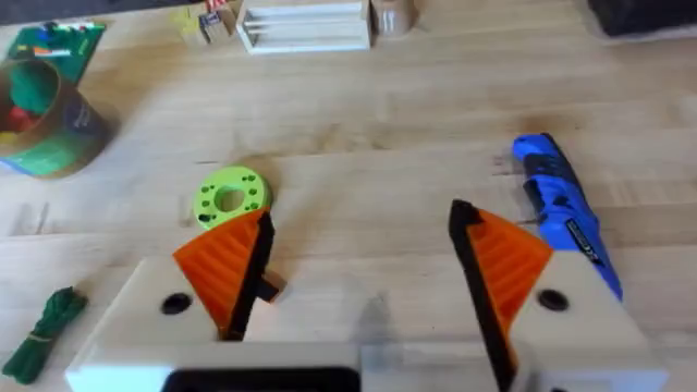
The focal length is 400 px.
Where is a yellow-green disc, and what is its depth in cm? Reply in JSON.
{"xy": [235, 185], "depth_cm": 48.7}
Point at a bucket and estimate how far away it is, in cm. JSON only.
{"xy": [59, 145], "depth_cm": 49.8}
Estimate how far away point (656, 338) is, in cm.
37.7
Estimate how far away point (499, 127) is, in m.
0.50
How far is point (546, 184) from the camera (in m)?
0.42
